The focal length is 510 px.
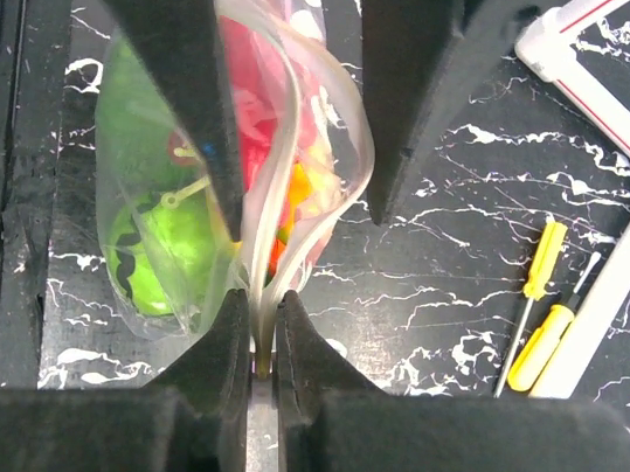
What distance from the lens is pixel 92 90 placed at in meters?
0.348

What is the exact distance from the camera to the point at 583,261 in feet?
1.559

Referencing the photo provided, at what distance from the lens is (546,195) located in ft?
1.549

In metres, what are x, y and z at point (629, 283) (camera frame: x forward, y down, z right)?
(0.452, 0.040, 0.266)

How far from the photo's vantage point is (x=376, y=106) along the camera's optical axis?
14.0 cm

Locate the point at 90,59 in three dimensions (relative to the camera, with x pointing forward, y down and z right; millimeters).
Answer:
(351, -128, -162)

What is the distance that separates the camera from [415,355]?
407 millimetres

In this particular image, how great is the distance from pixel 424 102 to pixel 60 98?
31.3cm

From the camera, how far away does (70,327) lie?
32.5cm

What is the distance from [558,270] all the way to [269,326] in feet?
1.321

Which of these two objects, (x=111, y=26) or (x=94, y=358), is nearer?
(x=94, y=358)

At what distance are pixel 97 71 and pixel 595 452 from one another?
38.7cm

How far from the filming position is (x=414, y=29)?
0.115m

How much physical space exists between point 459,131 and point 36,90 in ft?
1.115

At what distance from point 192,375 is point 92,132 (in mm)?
309

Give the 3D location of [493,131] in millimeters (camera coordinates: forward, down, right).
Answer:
(463, -93, 157)

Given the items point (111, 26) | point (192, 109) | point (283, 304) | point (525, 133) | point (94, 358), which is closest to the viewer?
point (192, 109)

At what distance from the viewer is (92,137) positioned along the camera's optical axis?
34.2cm

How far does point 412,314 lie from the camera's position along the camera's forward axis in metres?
0.411

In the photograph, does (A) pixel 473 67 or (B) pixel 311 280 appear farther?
(B) pixel 311 280

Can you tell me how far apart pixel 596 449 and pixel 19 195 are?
0.370 metres

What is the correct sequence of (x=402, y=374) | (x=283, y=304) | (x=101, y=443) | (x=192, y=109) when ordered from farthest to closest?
(x=402, y=374), (x=283, y=304), (x=192, y=109), (x=101, y=443)
